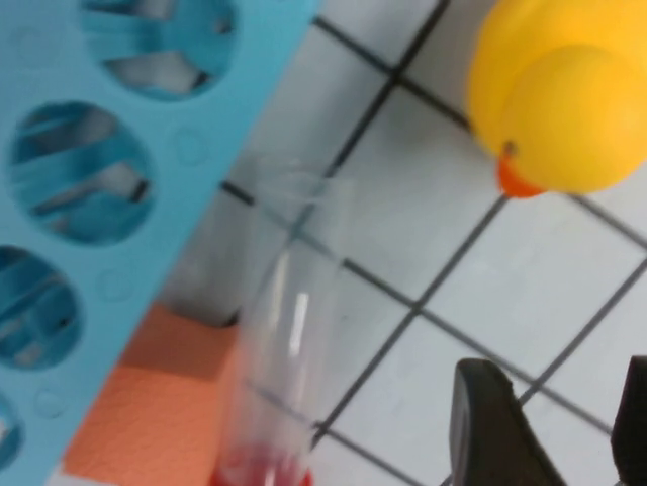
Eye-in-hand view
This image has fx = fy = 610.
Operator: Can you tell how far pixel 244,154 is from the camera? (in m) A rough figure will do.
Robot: Roughly 0.16 m from the viewpoint.
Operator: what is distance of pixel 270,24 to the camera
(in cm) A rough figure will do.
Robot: That's 10 cm.
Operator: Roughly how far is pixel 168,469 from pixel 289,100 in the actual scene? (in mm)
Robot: 93 mm or so.
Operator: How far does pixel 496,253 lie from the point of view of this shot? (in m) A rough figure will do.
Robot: It's about 0.16 m away.
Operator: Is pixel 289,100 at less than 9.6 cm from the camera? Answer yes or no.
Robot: No
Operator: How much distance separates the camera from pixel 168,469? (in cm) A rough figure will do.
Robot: It's about 15 cm away.
